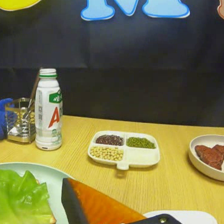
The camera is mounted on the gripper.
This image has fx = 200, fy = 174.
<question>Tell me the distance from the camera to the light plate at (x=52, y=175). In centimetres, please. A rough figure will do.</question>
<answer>29 centimeters.</answer>
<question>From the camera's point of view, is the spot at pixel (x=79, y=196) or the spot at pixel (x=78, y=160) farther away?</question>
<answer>The spot at pixel (x=78, y=160).</answer>
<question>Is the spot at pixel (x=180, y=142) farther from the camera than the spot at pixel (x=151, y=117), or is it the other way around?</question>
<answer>The spot at pixel (x=151, y=117).</answer>
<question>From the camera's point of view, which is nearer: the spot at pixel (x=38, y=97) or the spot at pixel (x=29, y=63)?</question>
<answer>The spot at pixel (x=38, y=97).</answer>
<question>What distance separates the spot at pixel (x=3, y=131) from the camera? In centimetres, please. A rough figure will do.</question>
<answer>44 centimeters.</answer>
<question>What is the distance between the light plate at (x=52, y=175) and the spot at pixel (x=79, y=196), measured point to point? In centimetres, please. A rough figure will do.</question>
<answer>19 centimeters.</answer>
